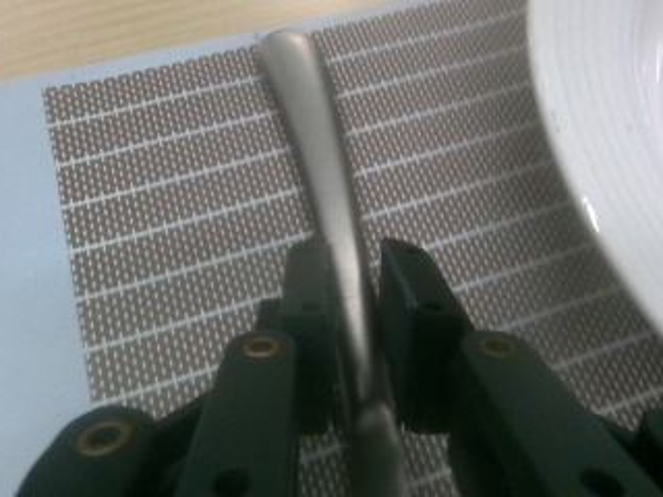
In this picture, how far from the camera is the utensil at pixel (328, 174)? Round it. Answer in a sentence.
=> Looking through the camera, the utensil at pixel (328, 174) is about 0.12 m away.
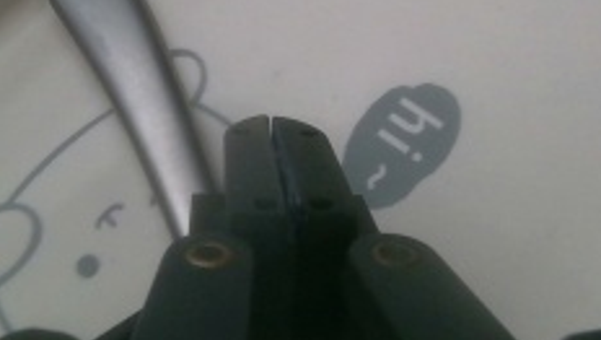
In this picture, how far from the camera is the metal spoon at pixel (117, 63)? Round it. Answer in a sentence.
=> Looking through the camera, the metal spoon at pixel (117, 63) is about 0.11 m away.
